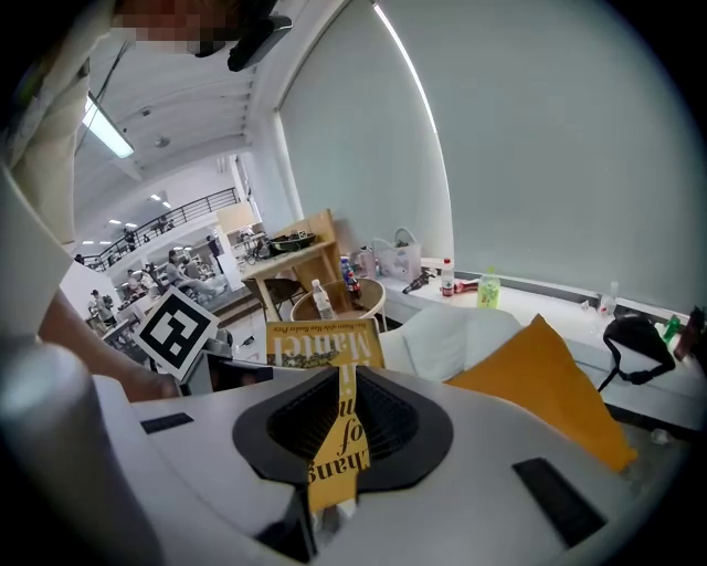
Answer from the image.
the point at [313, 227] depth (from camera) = 1.60 m
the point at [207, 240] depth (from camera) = 4.46 m
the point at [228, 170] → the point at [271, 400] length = 7.89 m
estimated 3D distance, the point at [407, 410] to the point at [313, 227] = 1.70 m
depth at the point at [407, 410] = 0.06 m
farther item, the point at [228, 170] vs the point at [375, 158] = the point at [228, 170]
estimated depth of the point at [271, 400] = 0.06 m
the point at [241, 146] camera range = 2.03 m
